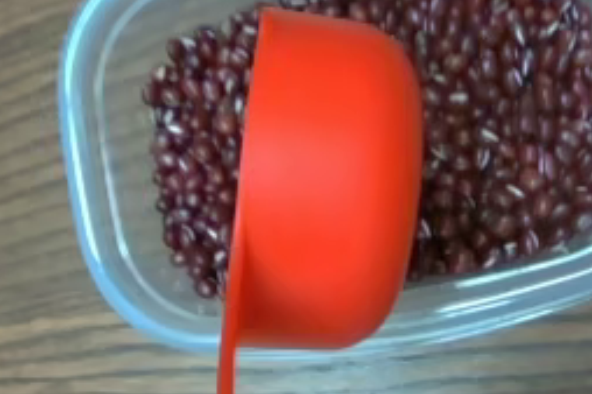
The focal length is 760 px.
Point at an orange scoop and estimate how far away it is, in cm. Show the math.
Position in the image: (329, 164)
Edge pixels: (234, 240), (405, 259)
Span in the image = sqrt((405 - 234)**2 + (259 - 240)**2) = 172 px
Real span ~ 2.8 cm
Depth = focal length * real span / span in the image = 760 * 2.8 / 172 = 12.4 cm
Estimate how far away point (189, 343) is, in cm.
19.7
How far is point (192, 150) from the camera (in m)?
0.232
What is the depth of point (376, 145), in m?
0.117
